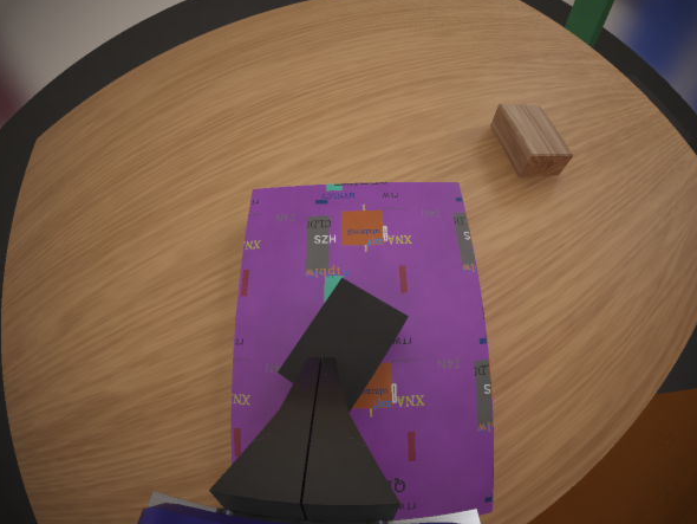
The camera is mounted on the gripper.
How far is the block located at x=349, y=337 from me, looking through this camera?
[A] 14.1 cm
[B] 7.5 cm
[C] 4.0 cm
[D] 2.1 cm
A

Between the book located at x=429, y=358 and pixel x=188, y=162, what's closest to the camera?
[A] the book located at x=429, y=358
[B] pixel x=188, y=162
A

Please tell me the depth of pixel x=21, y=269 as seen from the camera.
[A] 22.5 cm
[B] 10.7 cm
A

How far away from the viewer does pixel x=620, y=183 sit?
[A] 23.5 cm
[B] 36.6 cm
A

